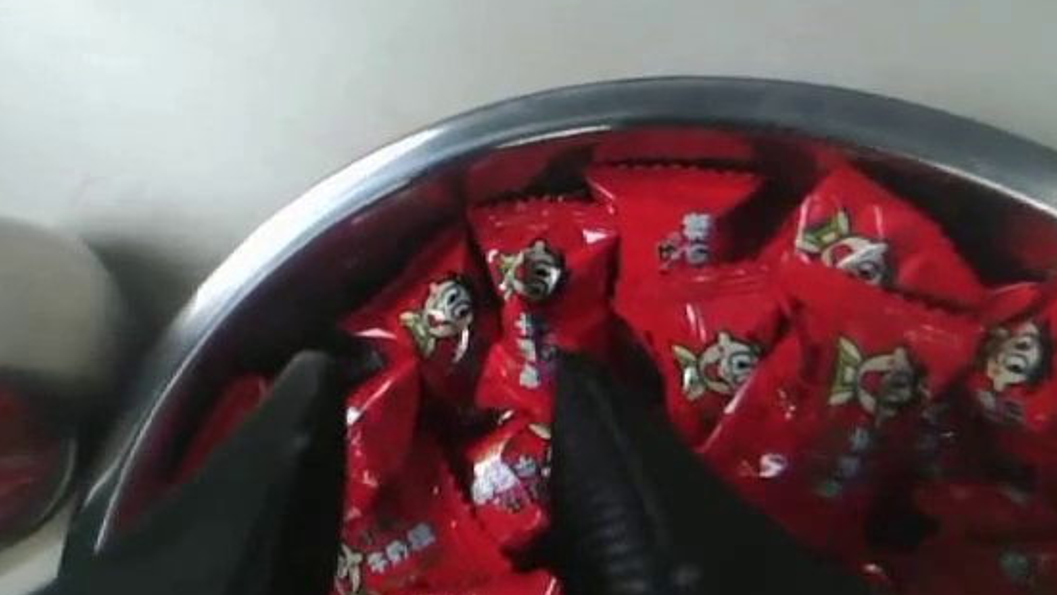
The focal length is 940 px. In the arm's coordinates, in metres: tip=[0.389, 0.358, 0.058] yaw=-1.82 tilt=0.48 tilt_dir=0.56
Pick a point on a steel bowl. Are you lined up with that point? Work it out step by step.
Steel bowl: at (998, 189)
Going straight down, the gripper lands at: (536, 347)
Offset right in the picture ≈ 0.067 m
Offset up in the picture ≈ 0.030 m
Picture right, in the arm's axes = (cos(yaw), sin(yaw)) = (cos(-1.82), sin(-1.82)) = (-0.247, -0.969)
Picture up, in the arm's axes = (-sin(yaw), cos(yaw)) = (0.969, -0.247)
Move = offset right * picture right + offset up * picture up = 0.067 * (-0.247, -0.969) + 0.030 * (0.969, -0.247) = (0.013, -0.072) m
Goal = tip + move = (0.389, 0.358) + (0.013, -0.072) = (0.402, 0.286) m
Distance to move = sqrt(0.013^2 + (-0.072)^2) = 0.073 m
Lined up (within 0.02 m)? 0.073 >= 0.02, so no
